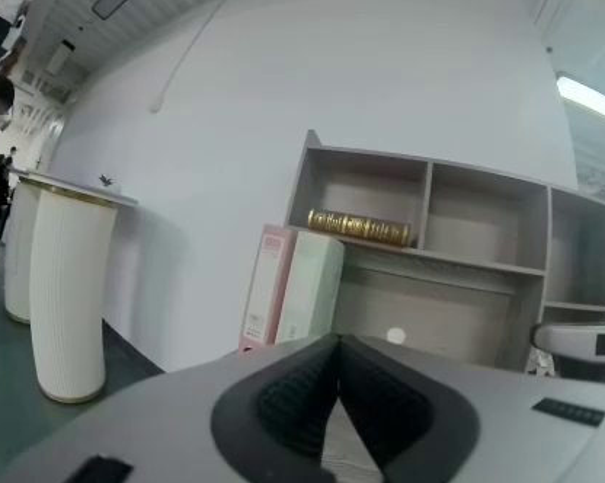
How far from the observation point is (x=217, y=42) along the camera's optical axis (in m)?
1.001

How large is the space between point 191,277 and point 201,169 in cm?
42.5

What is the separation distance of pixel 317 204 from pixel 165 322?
30.76 inches

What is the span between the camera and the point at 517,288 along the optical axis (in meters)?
0.404

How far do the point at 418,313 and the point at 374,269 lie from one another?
167mm

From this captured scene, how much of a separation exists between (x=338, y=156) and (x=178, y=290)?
762 mm

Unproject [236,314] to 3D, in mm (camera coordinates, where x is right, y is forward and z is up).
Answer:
(-221, 707, -241)

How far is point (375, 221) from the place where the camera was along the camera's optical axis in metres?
0.429

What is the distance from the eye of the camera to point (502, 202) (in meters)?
0.456

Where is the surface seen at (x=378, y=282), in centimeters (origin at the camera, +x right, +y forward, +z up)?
(20.2, 56.0, -11.3)

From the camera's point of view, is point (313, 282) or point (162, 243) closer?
point (313, 282)

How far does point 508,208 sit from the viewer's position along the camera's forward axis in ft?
1.474

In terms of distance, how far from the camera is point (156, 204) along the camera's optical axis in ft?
3.041

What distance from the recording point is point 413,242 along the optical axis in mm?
445

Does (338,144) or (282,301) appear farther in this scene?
(338,144)

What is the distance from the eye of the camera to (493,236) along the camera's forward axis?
461 millimetres

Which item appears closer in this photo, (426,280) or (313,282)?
(313,282)

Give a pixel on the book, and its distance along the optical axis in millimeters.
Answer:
(361, 227), 436 millimeters
